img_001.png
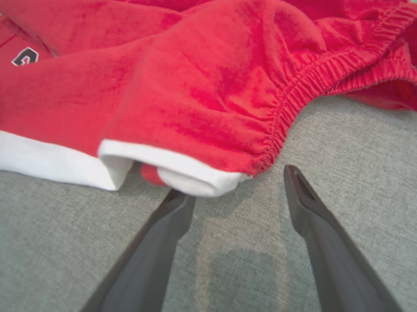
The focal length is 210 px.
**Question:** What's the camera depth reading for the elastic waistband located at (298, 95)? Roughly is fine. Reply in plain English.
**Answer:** Somewhere near 4 inches.

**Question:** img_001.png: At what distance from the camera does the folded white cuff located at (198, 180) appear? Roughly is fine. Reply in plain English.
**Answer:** The depth is 3 inches.

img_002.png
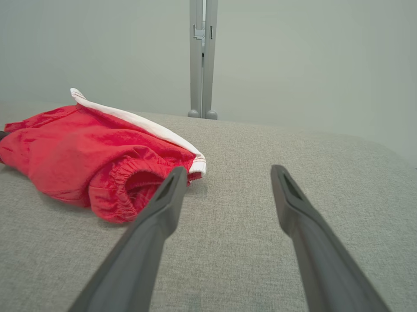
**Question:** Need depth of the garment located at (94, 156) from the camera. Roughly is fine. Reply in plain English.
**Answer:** Looks like 7 inches.

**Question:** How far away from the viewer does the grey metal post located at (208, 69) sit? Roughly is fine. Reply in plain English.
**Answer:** It's roughly 25 inches from the lens.

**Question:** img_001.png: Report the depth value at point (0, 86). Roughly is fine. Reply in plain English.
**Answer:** The depth is 5 inches.

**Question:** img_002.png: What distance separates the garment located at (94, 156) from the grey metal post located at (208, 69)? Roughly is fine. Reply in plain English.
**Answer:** About 20 inches apart.

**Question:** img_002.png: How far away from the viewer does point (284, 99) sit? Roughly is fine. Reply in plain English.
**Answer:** Close to 25 inches.

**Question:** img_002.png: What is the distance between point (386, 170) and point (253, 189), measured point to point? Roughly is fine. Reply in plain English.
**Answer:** About 9 inches apart.

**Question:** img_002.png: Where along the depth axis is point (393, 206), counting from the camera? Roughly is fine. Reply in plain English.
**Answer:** I'd estimate 10 inches.

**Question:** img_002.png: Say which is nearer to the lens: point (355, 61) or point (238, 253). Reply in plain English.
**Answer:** Point (238, 253) is nearer.

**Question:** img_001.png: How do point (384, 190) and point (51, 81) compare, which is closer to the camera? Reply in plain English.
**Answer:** Point (384, 190) is nearer the lens.

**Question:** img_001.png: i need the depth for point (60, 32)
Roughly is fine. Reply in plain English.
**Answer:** I'd estimate 6 inches.

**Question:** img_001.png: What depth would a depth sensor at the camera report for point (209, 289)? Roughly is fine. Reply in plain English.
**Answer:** 4 inches.

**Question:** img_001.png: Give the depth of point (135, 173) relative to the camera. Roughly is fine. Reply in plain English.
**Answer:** Its depth is about 5 inches.

